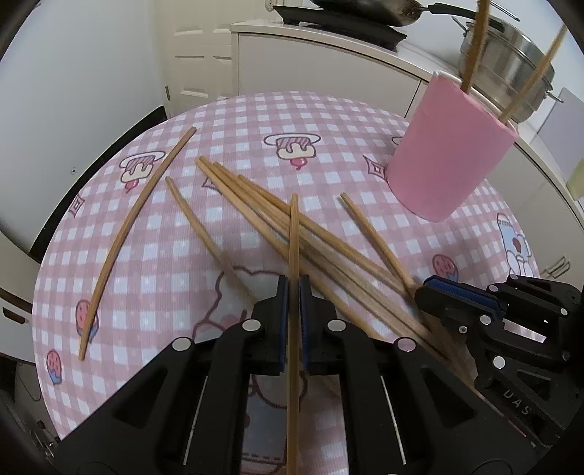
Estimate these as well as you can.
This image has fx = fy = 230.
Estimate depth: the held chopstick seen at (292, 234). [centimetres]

14.6 cm

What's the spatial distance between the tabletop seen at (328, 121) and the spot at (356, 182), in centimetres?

9.4 cm

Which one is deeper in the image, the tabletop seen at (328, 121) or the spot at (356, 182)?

the tabletop seen at (328, 121)

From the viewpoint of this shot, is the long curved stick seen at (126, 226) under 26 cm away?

yes

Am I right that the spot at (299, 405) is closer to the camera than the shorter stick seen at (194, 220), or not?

yes

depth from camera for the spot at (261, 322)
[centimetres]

8.3 cm

